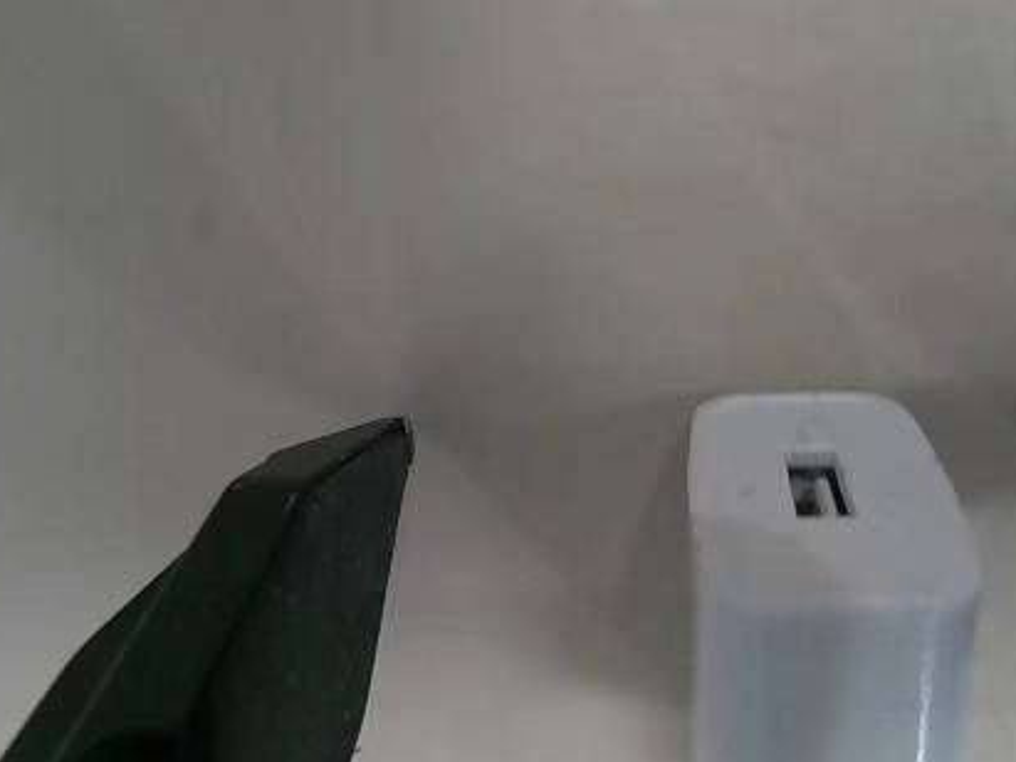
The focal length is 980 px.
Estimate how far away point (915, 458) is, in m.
0.088
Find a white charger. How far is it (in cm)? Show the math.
Position in the image: (839, 577)
Endpoints: (696, 682), (966, 677)
Span in the image = sqrt((966 - 696)^2 + (682 - 677)^2) = 270 px
Physical span: about 2.3 cm
Depth = focal length * physical span / span in the image = 980 * 2.3 / 270 = 8.3 cm
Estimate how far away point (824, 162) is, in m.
0.089
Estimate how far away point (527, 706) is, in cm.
11.6
